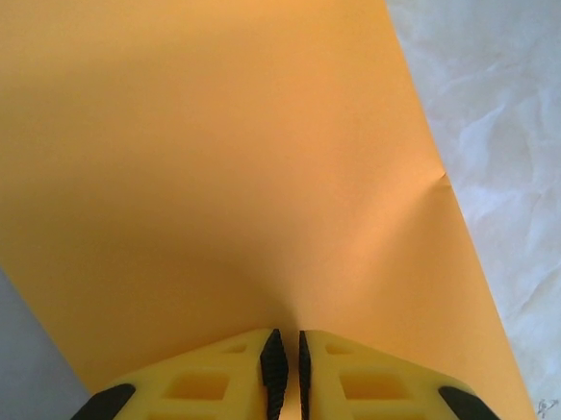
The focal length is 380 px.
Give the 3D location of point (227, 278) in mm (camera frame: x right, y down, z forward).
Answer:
(-12, 15, 84)

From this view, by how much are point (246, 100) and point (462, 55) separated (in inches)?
2.63

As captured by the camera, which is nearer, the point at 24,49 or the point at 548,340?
the point at 24,49

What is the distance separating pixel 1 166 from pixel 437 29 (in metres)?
0.107

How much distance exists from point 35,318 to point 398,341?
3.51 inches

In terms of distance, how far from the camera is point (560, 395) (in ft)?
0.469

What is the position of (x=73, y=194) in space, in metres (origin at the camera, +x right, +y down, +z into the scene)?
(-0.039, -0.003, 0.071)

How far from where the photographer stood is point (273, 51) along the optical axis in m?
0.083

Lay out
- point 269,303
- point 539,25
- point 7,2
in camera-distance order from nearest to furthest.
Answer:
point 7,2
point 269,303
point 539,25

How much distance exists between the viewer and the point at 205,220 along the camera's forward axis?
0.081 metres

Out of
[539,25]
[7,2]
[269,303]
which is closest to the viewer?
[7,2]

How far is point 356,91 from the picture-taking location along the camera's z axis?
0.092 meters

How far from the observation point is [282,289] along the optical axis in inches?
3.55

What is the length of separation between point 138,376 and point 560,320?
14.8cm

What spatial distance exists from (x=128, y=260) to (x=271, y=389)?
0.042 meters

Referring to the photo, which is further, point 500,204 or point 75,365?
point 500,204

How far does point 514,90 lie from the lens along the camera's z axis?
11.6 centimetres

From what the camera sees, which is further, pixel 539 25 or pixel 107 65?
pixel 539 25

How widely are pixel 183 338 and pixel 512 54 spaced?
0.123 m

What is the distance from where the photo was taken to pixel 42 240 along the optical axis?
7.0 cm

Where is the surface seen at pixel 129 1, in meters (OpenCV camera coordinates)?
(-0.029, -0.040, 0.071)

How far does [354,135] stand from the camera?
0.093m

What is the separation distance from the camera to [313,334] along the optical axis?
8.5cm
